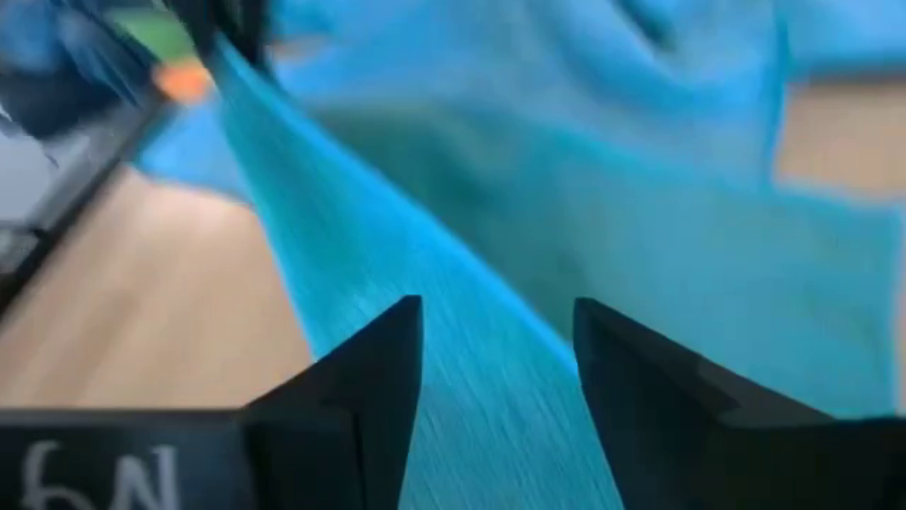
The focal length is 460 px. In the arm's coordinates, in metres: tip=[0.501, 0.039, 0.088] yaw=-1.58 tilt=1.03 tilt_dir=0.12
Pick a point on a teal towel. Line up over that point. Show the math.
Teal towel: pixel (566, 213)
Where the gripper would land: (524, 435)
Offset right in the picture ≈ 0.032 m
Offset up in the picture ≈ 0.103 m
Picture right, in the arm's axes = (cos(yaw), sin(yaw)) = (cos(-1.58), sin(-1.58)) = (-0.009, -1.000)
Picture up, in the arm's axes = (-sin(yaw), cos(yaw)) = (1.000, -0.009)
Move = offset right × picture right + offset up × picture up = 0.032 × (-0.009, -1.000) + 0.103 × (1.000, -0.009) = (0.103, -0.033) m
Goal = tip + move = (0.501, 0.039) + (0.103, -0.033) = (0.604, 0.006) m
Distance to move = √(0.103² + (-0.033)²) = 0.108 m
Lined up already (within 0.02 m)? 0.108 ≥ 0.02, so no
